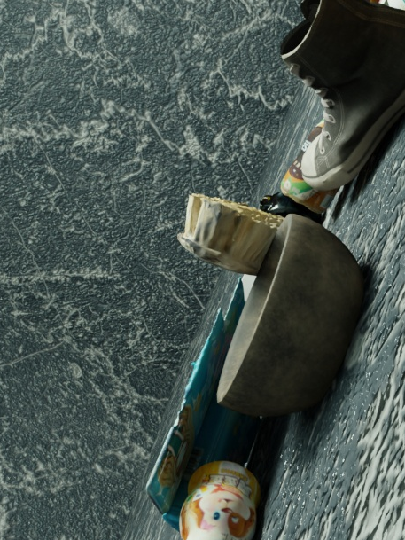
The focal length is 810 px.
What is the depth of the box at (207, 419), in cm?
76.8
